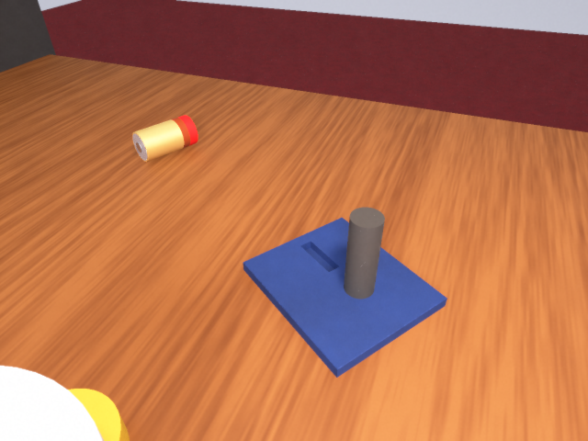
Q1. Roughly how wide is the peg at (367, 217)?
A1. 2.1 centimetres

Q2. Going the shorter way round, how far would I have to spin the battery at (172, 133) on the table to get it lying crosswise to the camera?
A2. 42°

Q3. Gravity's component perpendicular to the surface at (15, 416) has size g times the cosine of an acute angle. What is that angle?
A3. 89°

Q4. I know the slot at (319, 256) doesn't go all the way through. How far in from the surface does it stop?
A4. 0.7 centimetres

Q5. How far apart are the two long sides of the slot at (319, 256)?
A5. 1.0 centimetres

